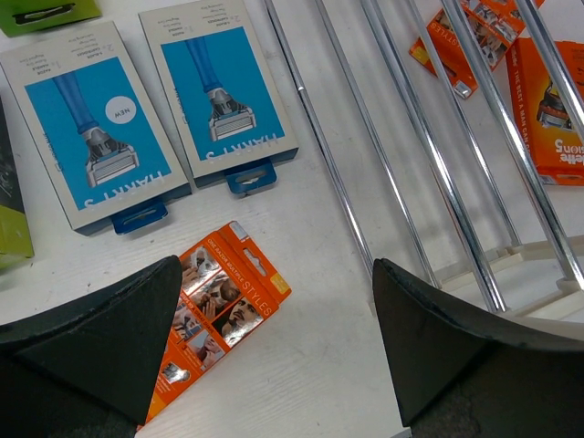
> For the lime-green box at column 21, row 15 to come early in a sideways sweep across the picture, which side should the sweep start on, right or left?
Left
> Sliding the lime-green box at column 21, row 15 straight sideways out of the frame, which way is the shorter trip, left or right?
Left
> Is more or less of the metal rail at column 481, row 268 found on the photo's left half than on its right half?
Less
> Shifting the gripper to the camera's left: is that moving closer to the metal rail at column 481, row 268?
No
